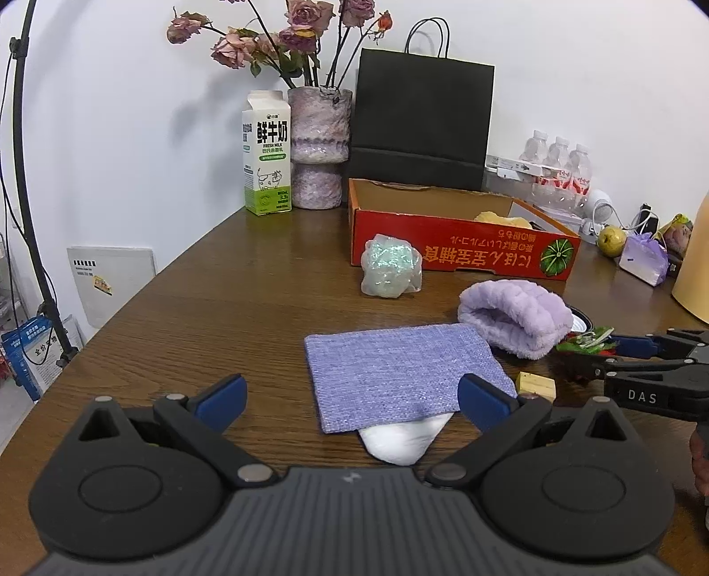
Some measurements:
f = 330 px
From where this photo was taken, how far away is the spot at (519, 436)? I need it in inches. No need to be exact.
About 3 in.
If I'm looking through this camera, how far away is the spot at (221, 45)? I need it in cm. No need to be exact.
About 37 cm.
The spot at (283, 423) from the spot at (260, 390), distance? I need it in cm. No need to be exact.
About 3 cm.
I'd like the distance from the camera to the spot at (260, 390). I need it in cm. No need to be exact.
About 22 cm.
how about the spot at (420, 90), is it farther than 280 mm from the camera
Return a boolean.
True
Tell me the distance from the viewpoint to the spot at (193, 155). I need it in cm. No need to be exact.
About 68 cm.
